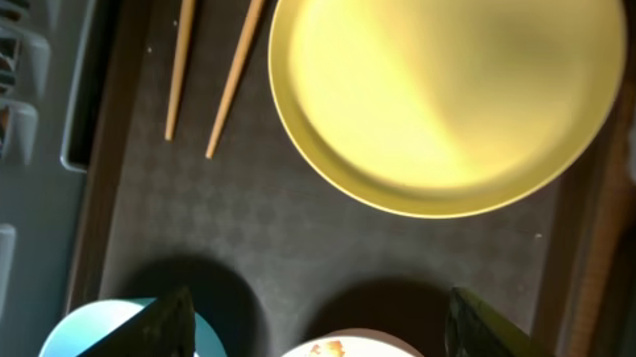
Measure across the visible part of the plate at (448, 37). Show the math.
True span ~ 18.4 cm
Edges: (270, 75), (620, 75)
Span in the image = 620 - 270 = 350 px
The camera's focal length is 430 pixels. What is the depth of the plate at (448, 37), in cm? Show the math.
Distance from the camera = focal length * true span / span in the image = 430 * 18.4 / 350 = 22.6 cm
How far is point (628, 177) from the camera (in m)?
0.225
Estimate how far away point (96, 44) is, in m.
0.275
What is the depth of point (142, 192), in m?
0.290
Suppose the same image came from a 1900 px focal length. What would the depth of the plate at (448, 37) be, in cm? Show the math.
Distance from the camera = focal length * true span / span in the image = 1900 * 18.4 / 350 = 99.9 cm
